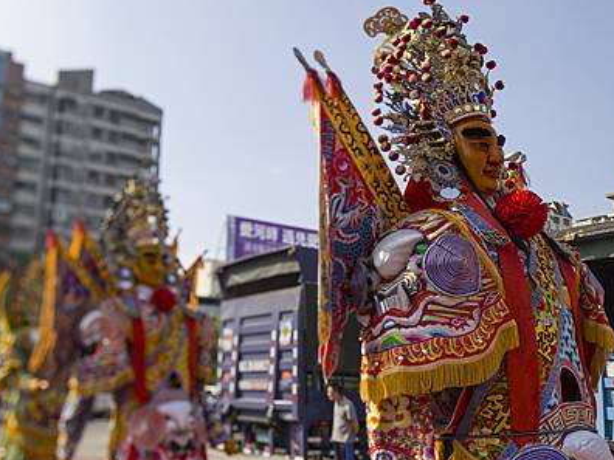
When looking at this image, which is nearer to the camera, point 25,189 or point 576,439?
point 25,189

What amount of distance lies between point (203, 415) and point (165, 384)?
363 mm

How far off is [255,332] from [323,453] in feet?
6.14

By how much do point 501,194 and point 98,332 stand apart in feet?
7.18

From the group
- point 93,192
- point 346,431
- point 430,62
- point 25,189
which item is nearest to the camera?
point 25,189

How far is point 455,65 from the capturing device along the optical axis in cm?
276

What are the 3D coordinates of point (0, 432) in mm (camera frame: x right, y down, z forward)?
(-2258, 1498, 4638)

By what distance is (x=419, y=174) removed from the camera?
8.51 feet

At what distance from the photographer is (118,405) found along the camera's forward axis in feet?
11.8

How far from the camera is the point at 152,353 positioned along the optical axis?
3.62m

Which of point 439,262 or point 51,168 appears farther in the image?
point 439,262

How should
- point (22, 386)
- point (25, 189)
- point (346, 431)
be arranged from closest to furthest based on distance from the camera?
point (25, 189) < point (22, 386) < point (346, 431)

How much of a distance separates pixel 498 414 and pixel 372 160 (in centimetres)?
110

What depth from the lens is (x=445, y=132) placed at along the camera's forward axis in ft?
8.78

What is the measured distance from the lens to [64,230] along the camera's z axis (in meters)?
1.99

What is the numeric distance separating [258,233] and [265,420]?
9448 millimetres

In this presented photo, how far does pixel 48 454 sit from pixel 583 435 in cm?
462

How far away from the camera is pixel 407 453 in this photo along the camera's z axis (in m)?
2.42

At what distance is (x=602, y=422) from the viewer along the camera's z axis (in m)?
6.41

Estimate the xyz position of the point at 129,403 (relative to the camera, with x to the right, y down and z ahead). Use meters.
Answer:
(-0.99, 0.97, 3.56)

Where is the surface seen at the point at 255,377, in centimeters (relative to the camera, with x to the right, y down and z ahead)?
(-73, 206, 894)

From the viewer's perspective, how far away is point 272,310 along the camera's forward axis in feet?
28.3

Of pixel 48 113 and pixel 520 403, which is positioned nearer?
pixel 48 113
